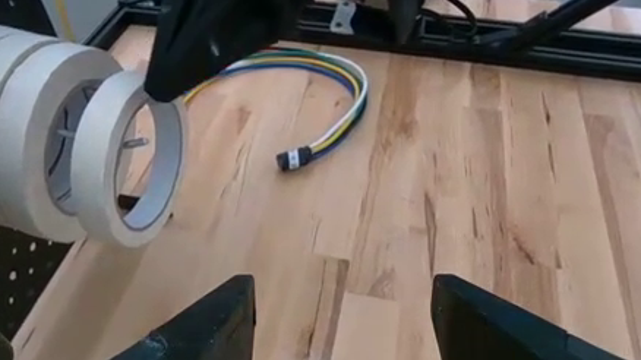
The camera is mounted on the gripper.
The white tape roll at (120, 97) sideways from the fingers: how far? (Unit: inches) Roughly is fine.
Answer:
left: 4
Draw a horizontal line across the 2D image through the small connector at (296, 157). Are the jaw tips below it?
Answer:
yes
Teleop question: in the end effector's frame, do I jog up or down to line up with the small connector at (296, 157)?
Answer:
down
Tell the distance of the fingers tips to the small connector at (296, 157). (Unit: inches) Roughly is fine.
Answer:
15
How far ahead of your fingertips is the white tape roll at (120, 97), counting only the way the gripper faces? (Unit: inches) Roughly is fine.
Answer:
6
